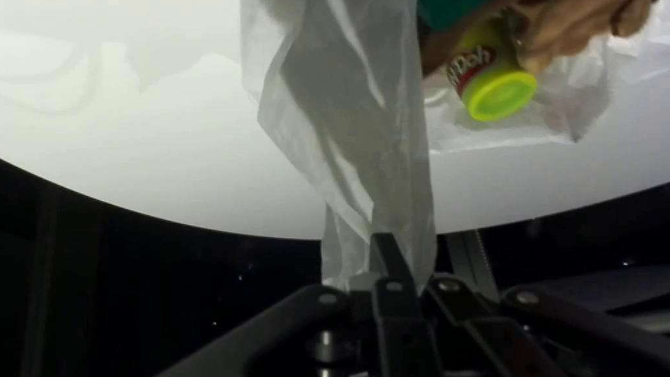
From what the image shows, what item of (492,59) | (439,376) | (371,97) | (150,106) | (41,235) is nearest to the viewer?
(439,376)

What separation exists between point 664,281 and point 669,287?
0.087ft

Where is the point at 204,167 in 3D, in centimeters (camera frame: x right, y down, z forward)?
(-13.7, -2.2, 49.3)

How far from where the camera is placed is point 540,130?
0.325 metres

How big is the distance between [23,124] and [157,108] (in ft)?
0.372

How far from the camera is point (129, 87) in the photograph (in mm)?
368

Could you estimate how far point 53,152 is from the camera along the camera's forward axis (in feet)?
1.414

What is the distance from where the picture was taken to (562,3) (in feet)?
0.760

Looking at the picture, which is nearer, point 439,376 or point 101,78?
point 439,376

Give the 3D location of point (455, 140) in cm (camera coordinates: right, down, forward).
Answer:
(8.1, -3.3, 33.0)

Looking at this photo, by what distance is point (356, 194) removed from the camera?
17.8cm

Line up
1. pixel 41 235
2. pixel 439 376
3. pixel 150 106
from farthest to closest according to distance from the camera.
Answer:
pixel 41 235
pixel 150 106
pixel 439 376

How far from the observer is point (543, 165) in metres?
0.613

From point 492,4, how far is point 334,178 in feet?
0.388

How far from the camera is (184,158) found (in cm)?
47.2

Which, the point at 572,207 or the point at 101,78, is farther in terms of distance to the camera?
the point at 572,207

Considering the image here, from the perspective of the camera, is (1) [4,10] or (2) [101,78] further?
(2) [101,78]

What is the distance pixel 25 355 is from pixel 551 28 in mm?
1233

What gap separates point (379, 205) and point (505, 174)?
1.591 feet

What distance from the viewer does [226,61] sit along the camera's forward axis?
358mm

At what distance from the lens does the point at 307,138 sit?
0.174 metres

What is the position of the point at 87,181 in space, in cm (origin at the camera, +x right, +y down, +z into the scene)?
(-26.0, -0.7, 48.7)

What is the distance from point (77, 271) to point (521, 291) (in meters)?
1.289
